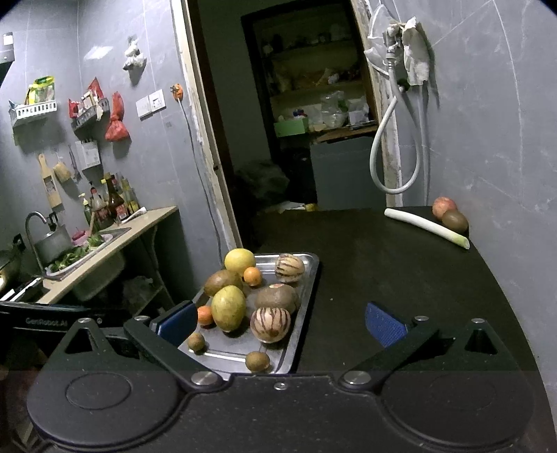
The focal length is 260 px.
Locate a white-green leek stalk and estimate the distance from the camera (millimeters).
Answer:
(427, 227), 532 millimeters

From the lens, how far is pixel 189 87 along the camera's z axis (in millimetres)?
935

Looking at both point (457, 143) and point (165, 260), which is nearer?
point (457, 143)

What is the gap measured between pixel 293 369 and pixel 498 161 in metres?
0.453

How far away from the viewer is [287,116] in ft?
7.038

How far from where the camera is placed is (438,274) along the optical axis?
15.89 inches

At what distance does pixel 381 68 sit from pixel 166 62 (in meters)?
0.902

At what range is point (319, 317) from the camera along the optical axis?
382mm

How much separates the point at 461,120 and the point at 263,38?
2.156 meters

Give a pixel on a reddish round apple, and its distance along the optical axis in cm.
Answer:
[444, 206], 54.0 cm

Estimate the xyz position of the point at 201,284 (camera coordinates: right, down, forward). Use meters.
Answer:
(-0.459, 0.256, 1.413)

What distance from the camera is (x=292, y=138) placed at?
2.194 metres

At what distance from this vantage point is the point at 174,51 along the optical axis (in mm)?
858

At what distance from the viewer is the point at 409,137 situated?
808 mm

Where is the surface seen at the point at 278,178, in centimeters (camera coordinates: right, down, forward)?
(-3.6, -45.8, 195.0)

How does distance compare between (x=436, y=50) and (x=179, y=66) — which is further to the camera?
(x=179, y=66)

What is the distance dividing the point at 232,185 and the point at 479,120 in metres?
1.072

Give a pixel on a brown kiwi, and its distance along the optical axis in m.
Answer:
(454, 221), 0.486 m

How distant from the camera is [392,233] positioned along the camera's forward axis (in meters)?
0.569

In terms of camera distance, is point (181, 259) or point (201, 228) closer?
point (201, 228)
